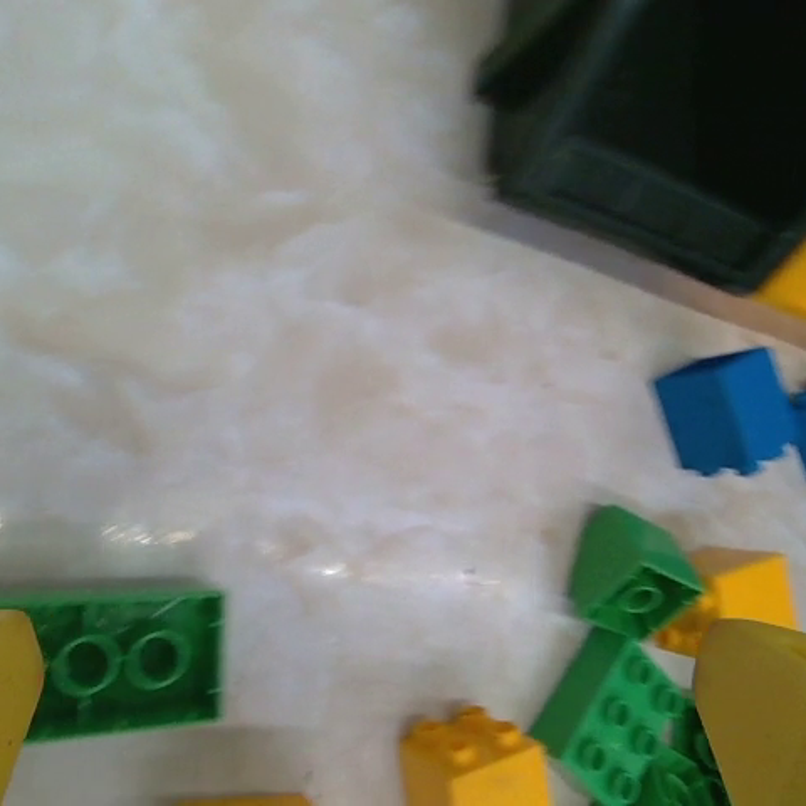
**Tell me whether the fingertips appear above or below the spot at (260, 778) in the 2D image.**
above

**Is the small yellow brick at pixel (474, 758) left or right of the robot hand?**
right

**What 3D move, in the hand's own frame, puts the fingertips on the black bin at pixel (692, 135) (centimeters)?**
right: 14.1 cm, then up: 5.4 cm, then forward: 23.9 cm

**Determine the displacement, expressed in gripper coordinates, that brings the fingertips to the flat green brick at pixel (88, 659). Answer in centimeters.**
left: 6.6 cm, then down: 4.9 cm, then forward: 4.3 cm

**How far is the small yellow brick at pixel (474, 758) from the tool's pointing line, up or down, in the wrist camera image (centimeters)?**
down: 9.8 cm

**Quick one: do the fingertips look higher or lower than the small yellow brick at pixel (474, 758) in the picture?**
higher

